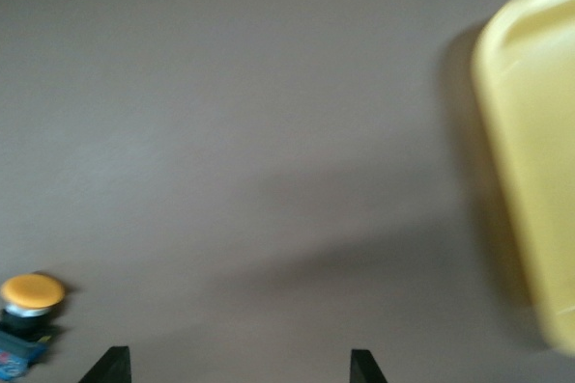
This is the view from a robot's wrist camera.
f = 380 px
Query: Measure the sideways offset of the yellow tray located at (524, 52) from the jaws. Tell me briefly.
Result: Best guess: 199 mm to the right.
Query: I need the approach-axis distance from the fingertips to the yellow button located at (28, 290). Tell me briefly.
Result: Around 114 mm to go.
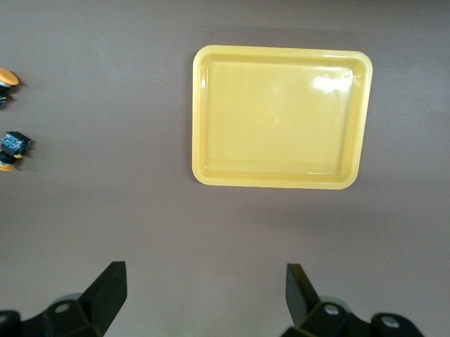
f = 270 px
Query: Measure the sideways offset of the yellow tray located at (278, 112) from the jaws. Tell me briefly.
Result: Best guess: 119 mm to the right.
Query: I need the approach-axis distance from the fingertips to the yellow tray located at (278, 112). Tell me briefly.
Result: Around 401 mm to go.
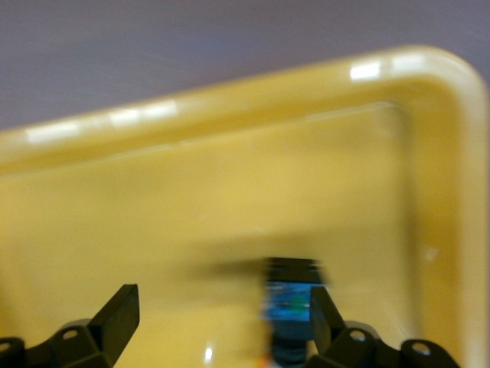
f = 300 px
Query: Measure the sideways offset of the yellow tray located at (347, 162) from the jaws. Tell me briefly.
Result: Best guess: 72 mm to the right.
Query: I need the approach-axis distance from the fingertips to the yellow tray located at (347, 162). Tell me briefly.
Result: Around 23 mm to go.
